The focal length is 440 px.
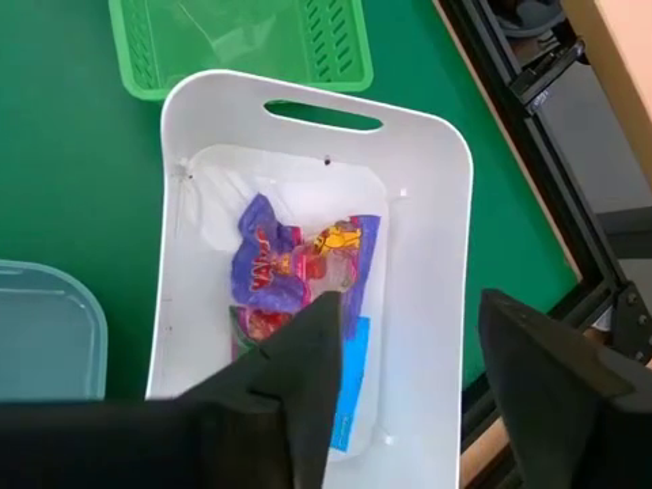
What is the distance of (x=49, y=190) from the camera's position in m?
0.228

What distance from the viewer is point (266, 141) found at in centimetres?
24.2

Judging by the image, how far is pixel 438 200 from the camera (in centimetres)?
22.5

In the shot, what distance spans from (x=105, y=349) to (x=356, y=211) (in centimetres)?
15.1

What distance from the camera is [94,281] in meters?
0.231

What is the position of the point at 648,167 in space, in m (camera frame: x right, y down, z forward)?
(0.272, -0.065, 0.347)

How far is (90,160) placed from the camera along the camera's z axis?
234 millimetres

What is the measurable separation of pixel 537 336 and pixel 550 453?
0.019 meters

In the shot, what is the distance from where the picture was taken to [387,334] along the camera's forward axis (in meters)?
0.263

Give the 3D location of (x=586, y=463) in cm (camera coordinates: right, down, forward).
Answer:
(3.8, 3.2, 6.1)

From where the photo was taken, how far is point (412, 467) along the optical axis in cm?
21.8

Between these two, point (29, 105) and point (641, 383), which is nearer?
point (641, 383)

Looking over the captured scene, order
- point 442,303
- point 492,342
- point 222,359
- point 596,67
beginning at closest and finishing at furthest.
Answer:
point 492,342
point 442,303
point 222,359
point 596,67

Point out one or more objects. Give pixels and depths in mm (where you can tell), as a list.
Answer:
- blue wrapper [351,360]
- purple-wrapped candy [303,265]: 232 mm

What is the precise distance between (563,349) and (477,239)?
24.0 cm

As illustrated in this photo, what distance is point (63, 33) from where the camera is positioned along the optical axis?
234mm

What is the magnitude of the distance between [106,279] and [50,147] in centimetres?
7.0

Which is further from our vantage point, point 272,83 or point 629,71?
point 629,71
